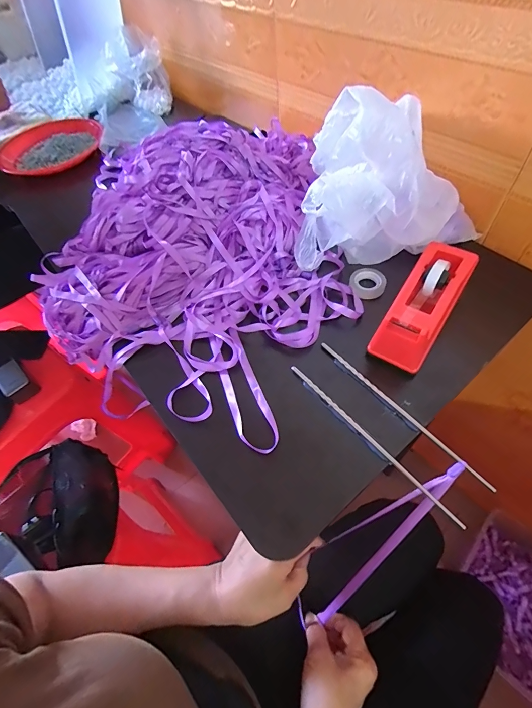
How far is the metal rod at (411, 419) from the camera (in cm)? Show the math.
Edge pixels: (321, 344), (495, 492)
Physical span ≈ 25.5 cm
Apparent span = sqrt((495 - 321)^2 + (492 - 344)^2) = 228 px
Focal length ≈ 350 px
Distance = focal length * physical span / apparent span = 350 * 25.5 / 228 = 39.1 cm
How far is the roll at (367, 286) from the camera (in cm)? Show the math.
Edge pixels: (349, 283), (386, 283)
Physical span ≈ 5.2 cm
Apparent span = 386 - 349 = 37 px
Distance = focal length * physical span / apparent span = 350 * 5.2 / 37 = 49.2 cm
